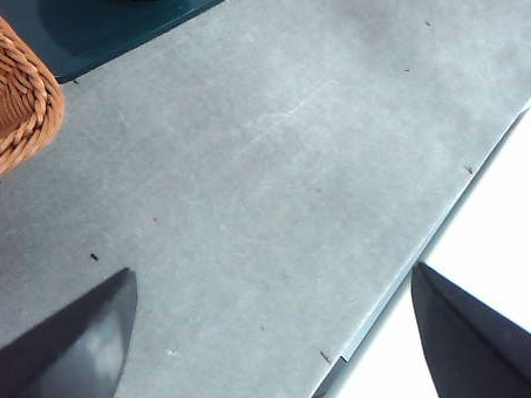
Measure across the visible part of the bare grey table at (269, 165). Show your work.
Physical size ≈ 25.8 cm
Edge pixels: (132, 51), (400, 274)
Size in the image = √((400 − 132)² + (274 − 51)²) = 349 px
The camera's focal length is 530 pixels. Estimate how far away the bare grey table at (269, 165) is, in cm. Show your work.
Depth = focal length × physical size ÷ size in the image = 530 × 25.8 ÷ 349 = 39.2 cm
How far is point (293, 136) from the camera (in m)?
0.413
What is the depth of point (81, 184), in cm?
33.4
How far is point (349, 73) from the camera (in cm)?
46.6
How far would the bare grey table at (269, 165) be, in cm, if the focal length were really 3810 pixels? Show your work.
Depth = focal length × physical size ÷ size in the image = 3810 × 25.8 ÷ 349 = 281.7 cm
